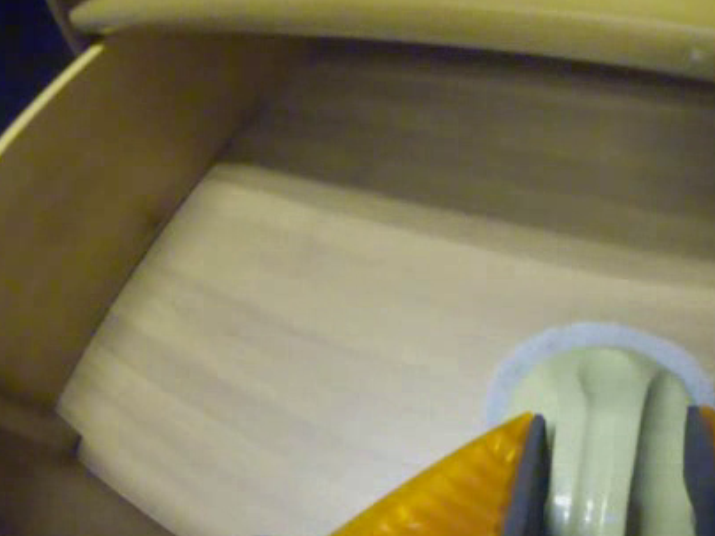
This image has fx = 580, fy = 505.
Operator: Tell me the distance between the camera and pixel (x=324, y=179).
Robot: Estimated at 11 inches.
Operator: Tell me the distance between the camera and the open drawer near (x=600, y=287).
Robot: Estimated at 8 inches.
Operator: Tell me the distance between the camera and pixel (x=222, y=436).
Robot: Estimated at 9 inches.
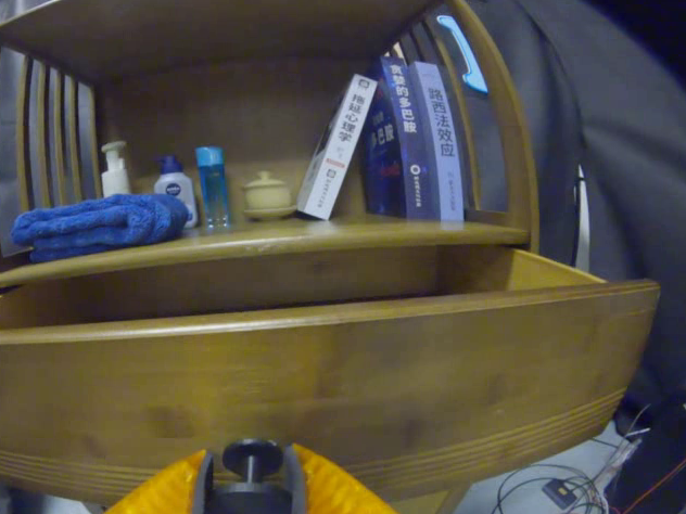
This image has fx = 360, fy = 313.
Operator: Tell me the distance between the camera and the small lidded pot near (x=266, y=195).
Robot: Estimated at 19 inches.
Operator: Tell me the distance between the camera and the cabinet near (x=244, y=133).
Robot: Estimated at 23 inches.
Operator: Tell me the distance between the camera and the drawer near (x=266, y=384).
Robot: Estimated at 5 inches.
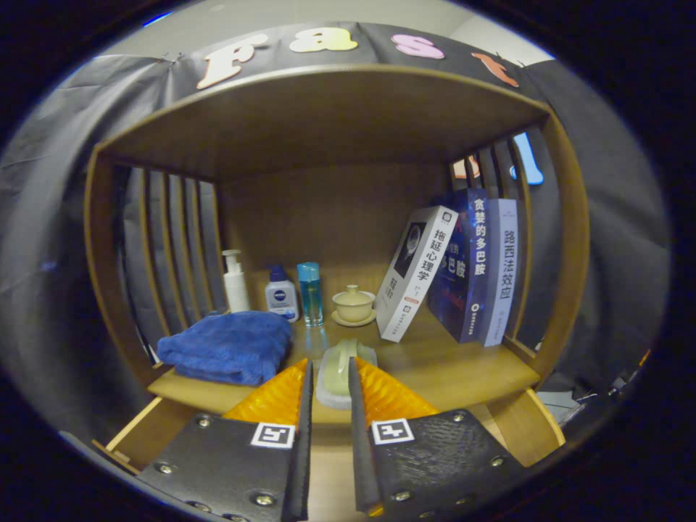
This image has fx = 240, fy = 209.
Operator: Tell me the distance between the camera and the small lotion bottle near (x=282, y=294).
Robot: Estimated at 17 inches.
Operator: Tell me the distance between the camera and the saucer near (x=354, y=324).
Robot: Estimated at 16 inches.
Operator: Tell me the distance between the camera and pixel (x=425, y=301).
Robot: Estimated at 20 inches.
